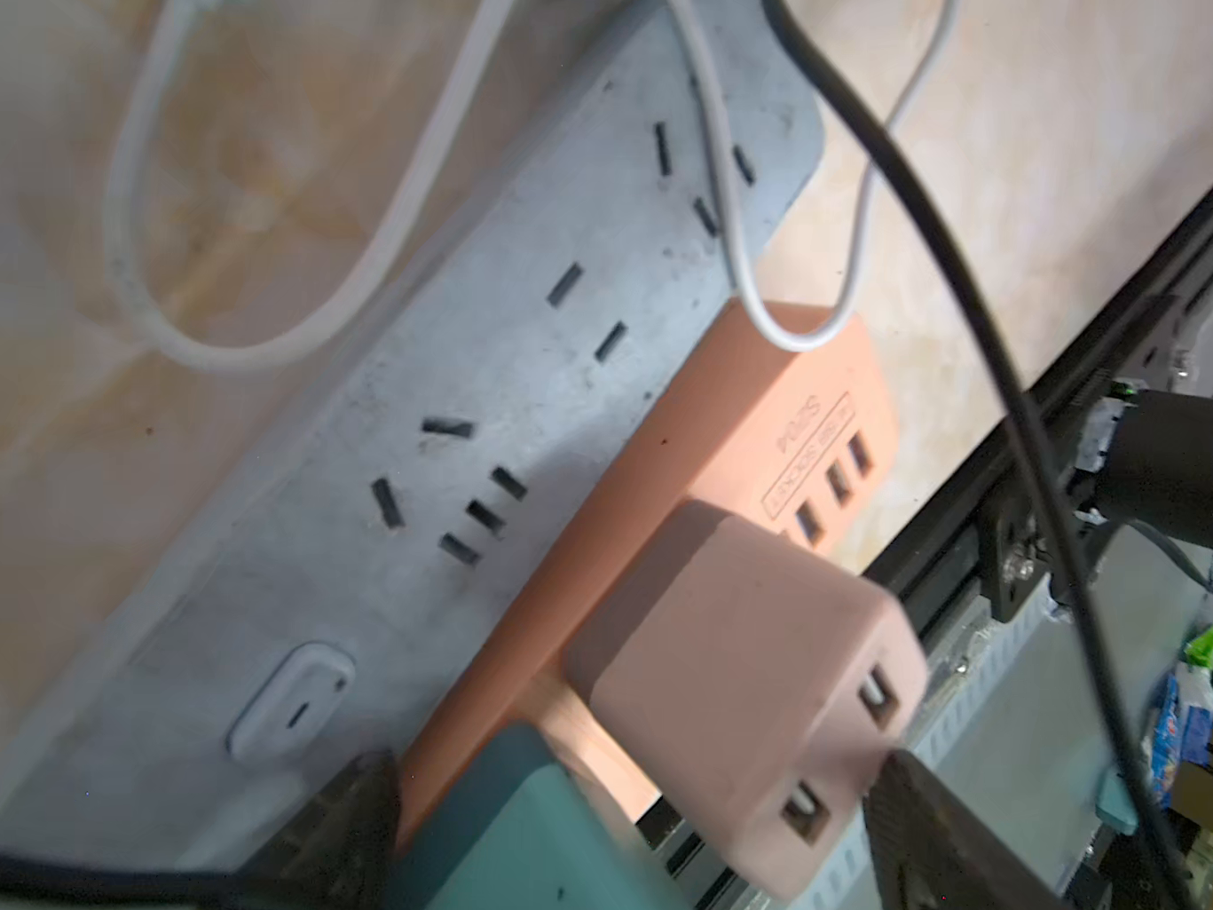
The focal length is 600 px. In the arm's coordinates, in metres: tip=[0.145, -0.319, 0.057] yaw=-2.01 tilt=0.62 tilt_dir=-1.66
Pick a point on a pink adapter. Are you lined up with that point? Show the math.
Pink adapter: at (739, 678)
Spot straight below the gripper: (617, 794)
Error right in the picture: about 0.015 m
Error up in the picture: about 0.019 m
Picture right, in the arm's axes = (cos(yaw), sin(yaw)) = (cos(-2.01), sin(-2.01)) = (-0.425, -0.905)
Picture up, in the arm's axes = (-sin(yaw), cos(yaw)) = (0.905, -0.425)
Move = error right * picture right + error up * picture up = 0.015 * (-0.425, -0.905) + 0.019 * (0.905, -0.425) = (0.011, -0.022) m
New position = tip + move = (0.145, -0.319) + (0.011, -0.022) = (0.156, -0.341) m
Distance to move = sqrt(0.011^2 + (-0.022)^2) = 0.025 m
Lined up (within 0.02 m)? 0.025 >= 0.02, so no
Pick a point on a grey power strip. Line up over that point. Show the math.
Grey power strip: at (500, 383)
Spot straight below the gripper: (617, 794)
Error right in the picture: about -0.008 m
Error up in the picture: about 0.060 m
Picture right, in the arm's axes = (cos(yaw), sin(yaw)) = (cos(-2.01), sin(-2.01)) = (-0.425, -0.905)
Picture up, in the arm's axes = (-sin(yaw), cos(yaw)) = (0.905, -0.425)
Move = error right * picture right + error up * picture up = -0.008 * (-0.425, -0.905) + 0.060 * (0.905, -0.425) = (0.058, -0.018) m
New position = tip + move = (0.145, -0.319) + (0.058, -0.018) = (0.203, -0.337) m
Distance to move = sqrt(0.058^2 + (-0.018)^2) = 0.061 m
Lined up already (within 0.02 m)? 0.061 >= 0.02, so no
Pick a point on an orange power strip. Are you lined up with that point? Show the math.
Orange power strip: at (767, 403)
Spot straight below the gripper: (617, 794)
Error right in the picture: about 0.050 m
Error up in the picture: about 0.051 m
Picture right, in the arm's axes = (cos(yaw), sin(yaw)) = (cos(-2.01), sin(-2.01)) = (-0.425, -0.905)
Picture up, in the arm's axes = (-sin(yaw), cos(yaw)) = (0.905, -0.425)
Move = error right * picture right + error up * picture up = 0.050 * (-0.425, -0.905) + 0.051 * (0.905, -0.425) = (0.025, -0.067) m
New position = tip + move = (0.145, -0.319) + (0.025, -0.067) = (0.170, -0.386) m
Distance to move = sqrt(0.025^2 + (-0.067)^2) = 0.072 m
Lined up (within 0.02 m)? 0.072 >= 0.02, so no
